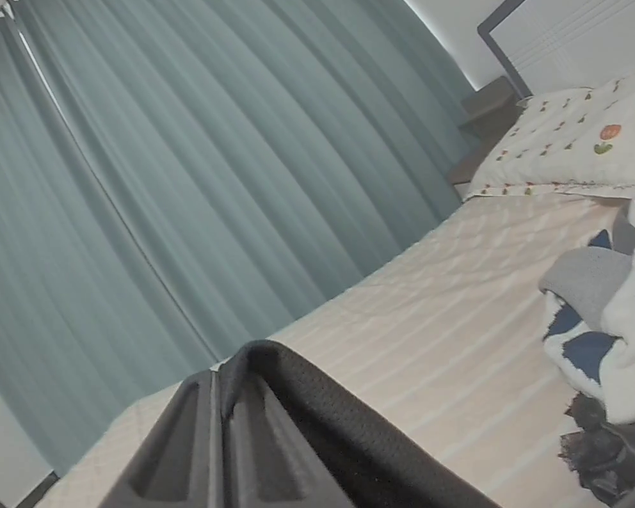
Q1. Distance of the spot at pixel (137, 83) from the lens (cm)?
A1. That's 128.3 centimetres.

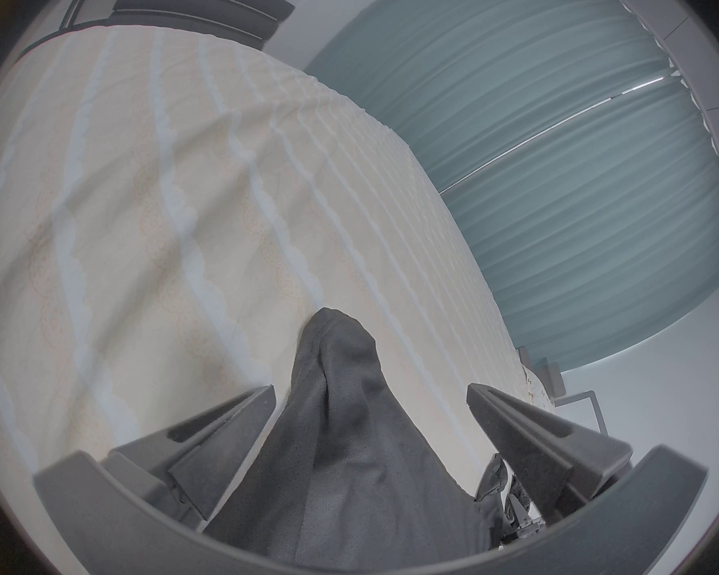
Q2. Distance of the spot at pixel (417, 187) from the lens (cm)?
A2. That's 63.9 centimetres.

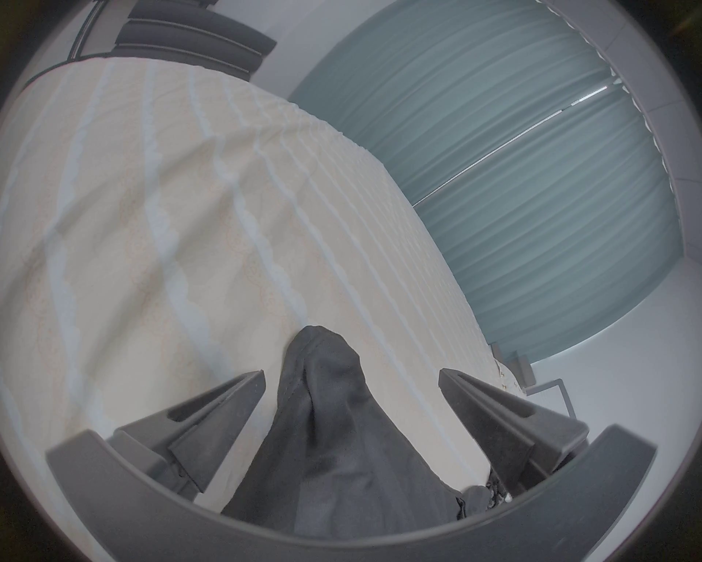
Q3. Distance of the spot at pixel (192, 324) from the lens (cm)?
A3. That's 8.6 centimetres.

